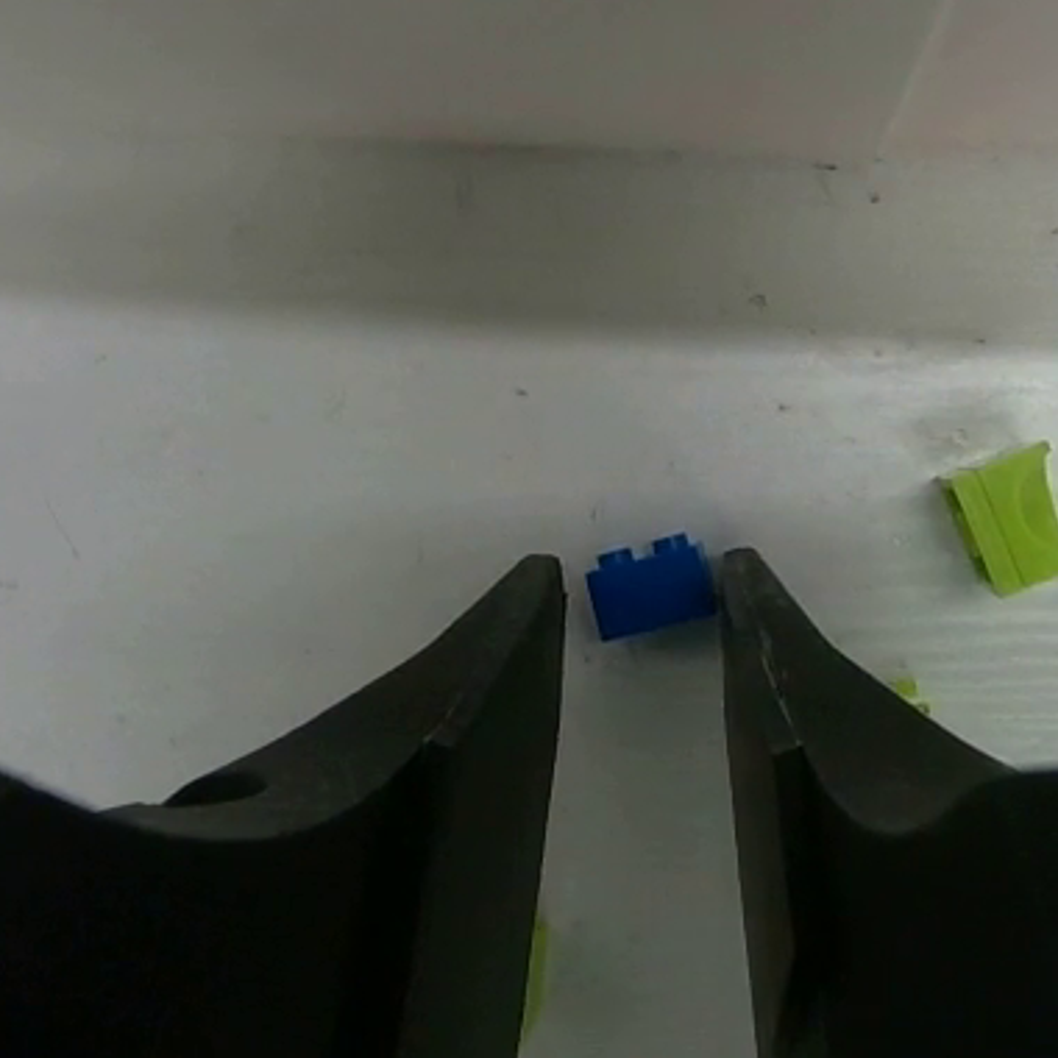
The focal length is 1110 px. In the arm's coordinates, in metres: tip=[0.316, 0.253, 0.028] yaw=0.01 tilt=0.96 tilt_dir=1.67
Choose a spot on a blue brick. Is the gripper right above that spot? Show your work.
Blue brick: at (650, 588)
Spot straight below the gripper: (644, 575)
Error right in the image: about 0.001 m
Error up in the image: about -0.002 m
Image right, in the arm's axes = (cos(yaw), sin(yaw)) = (cos(0.01), sin(0.01)) = (1.000, 0.010)
Image up, in the arm's axes = (-sin(yaw), cos(yaw)) = (-0.010, 1.000)
Move = error right * image right + error up * image up = 0.001 * (1.000, 0.010) + (-0.002) * (-0.010, 1.000) = (0.001, -0.002) m
Goal = tip + move = (0.316, 0.253) + (0.001, -0.002) = (0.317, 0.251) m
Distance to move = sqrt(0.001^2 + (-0.002)^2) = 0.002 m
Lined up (within 0.02 m)? 0.002 < 0.02, so yes
